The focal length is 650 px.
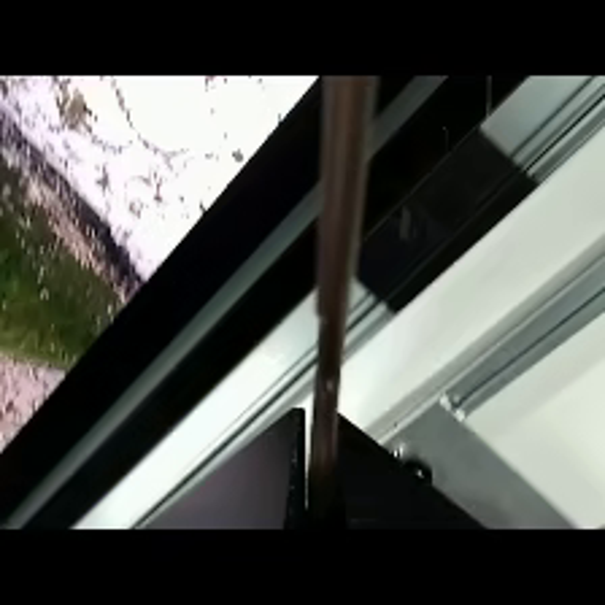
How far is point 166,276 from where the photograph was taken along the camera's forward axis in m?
0.398

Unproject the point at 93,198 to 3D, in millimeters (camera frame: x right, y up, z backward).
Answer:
(-113, 69, -385)

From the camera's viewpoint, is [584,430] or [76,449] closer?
[584,430]

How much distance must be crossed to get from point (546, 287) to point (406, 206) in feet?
0.262

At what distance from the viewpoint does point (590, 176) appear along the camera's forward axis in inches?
11.67

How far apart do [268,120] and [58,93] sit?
12.3cm

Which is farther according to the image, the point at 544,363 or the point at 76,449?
the point at 76,449

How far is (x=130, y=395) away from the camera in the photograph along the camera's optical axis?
43.8cm

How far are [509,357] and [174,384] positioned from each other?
0.212 metres

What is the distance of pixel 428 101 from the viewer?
319 millimetres

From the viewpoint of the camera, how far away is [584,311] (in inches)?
12.26

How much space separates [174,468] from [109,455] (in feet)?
0.182

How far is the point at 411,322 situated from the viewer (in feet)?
1.126

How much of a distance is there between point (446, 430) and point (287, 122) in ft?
0.597

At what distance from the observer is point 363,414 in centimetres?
36.8

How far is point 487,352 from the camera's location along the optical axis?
32.7 centimetres

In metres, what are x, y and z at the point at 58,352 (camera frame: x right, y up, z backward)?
(-0.151, -0.025, -0.434)

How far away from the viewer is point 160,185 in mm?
372

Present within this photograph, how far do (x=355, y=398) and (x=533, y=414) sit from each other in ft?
0.311

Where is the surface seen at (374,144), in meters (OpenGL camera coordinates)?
(0.047, 0.088, -0.336)
